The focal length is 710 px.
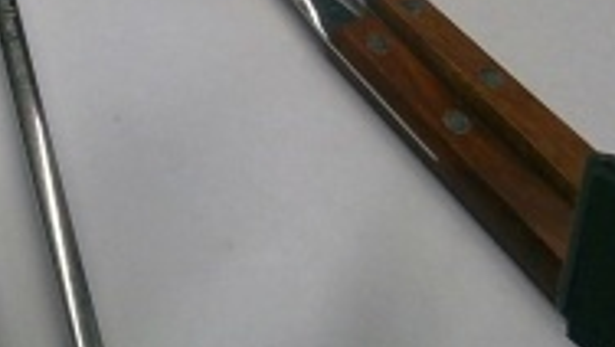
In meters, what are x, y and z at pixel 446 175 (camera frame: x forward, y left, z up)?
(0.166, -0.029, 0.000)

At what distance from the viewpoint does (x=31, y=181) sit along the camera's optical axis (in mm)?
142

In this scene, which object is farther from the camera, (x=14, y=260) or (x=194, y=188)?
(x=194, y=188)

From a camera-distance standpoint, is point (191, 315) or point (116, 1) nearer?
point (191, 315)

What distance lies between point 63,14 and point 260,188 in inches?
2.69

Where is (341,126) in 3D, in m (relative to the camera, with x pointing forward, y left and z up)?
(0.173, -0.007, 0.011)

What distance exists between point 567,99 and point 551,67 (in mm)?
11

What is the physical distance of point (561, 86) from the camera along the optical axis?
0.198m

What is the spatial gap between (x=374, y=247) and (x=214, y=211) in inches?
1.35

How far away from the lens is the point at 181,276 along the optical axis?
140 mm

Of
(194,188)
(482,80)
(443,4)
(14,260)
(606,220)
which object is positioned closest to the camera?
(606,220)

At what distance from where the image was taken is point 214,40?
0.586 ft

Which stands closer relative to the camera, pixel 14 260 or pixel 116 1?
pixel 14 260

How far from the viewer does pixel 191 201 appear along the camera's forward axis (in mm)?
150

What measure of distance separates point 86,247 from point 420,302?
2.66 inches

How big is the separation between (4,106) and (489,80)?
112 millimetres

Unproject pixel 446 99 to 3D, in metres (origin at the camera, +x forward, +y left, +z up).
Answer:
(0.172, -0.031, 0.017)

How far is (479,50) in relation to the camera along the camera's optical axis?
0.182 metres

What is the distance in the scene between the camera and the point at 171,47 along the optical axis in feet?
0.570

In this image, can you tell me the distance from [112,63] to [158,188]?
0.037 meters

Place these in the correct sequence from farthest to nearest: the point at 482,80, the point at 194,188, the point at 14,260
the point at 482,80 → the point at 194,188 → the point at 14,260

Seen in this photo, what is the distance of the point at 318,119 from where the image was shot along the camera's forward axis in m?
0.172

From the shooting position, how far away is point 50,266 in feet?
0.437
